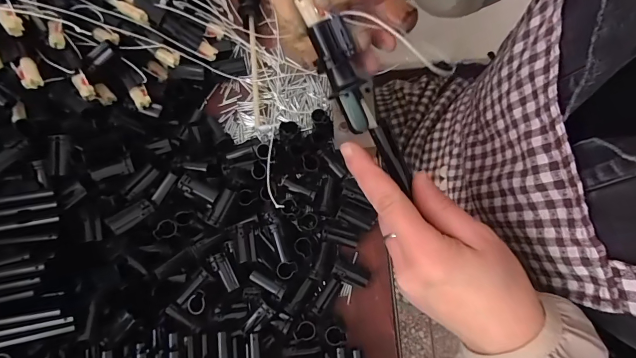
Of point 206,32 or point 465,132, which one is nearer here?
point 465,132

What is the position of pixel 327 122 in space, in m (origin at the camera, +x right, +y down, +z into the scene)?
(0.009, -0.053, 0.335)

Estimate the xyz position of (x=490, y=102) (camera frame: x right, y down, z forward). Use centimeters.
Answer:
(13.7, -6.1, 28.3)

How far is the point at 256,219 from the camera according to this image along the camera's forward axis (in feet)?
1.11

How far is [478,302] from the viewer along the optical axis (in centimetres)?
19.7

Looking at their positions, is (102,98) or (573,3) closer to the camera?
(573,3)

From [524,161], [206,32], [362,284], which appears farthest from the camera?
[206,32]

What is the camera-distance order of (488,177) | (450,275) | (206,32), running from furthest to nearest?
(206,32) → (488,177) → (450,275)

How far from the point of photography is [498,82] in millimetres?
269

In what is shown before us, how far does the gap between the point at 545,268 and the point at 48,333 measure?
358 millimetres

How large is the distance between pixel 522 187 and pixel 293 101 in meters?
0.23

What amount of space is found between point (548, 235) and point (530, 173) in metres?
0.04

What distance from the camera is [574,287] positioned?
0.22 metres

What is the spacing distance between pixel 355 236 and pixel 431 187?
0.13 meters

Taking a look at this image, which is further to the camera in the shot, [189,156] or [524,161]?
[189,156]

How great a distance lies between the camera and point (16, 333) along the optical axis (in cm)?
25.5

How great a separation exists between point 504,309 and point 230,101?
1.034 ft

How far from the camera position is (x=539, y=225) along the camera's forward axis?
236mm

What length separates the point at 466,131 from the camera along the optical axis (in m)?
0.33

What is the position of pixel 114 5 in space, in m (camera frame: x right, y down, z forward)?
(-0.190, -0.162, 0.331)

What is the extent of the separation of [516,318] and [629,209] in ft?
0.27

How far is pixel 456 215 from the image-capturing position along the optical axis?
0.21 meters

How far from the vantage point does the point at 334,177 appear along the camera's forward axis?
343mm
